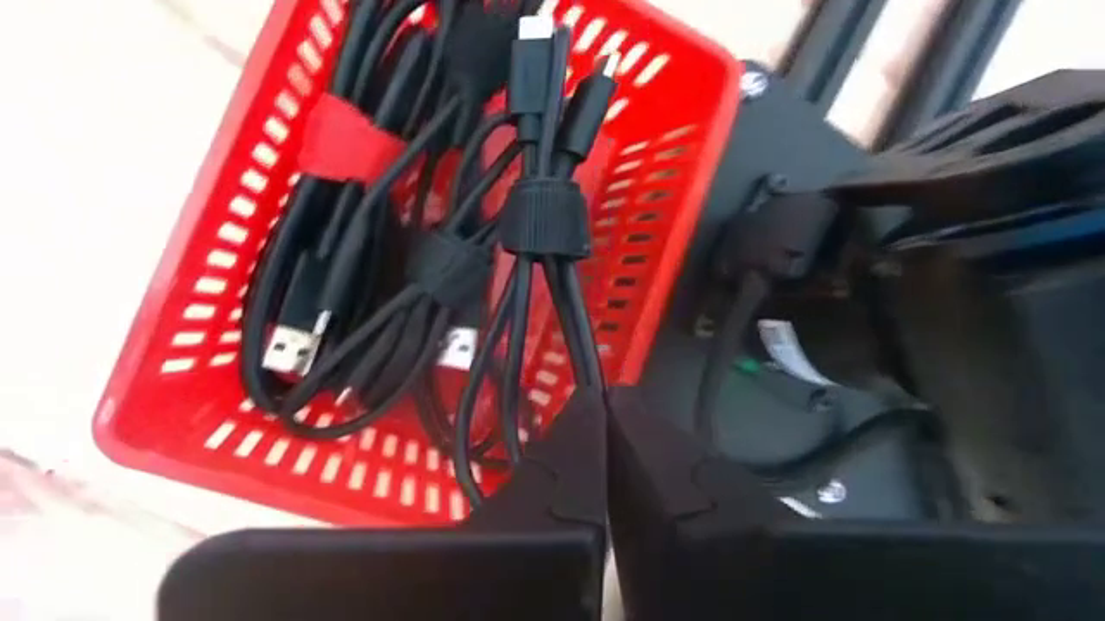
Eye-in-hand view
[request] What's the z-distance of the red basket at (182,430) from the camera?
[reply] 13.1 centimeters
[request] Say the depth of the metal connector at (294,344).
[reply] 14.6 centimeters
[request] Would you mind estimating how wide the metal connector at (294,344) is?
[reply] 1.2 centimeters
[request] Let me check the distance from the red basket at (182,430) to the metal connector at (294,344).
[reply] 3.2 centimeters
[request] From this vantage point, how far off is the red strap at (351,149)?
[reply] 13.8 centimeters
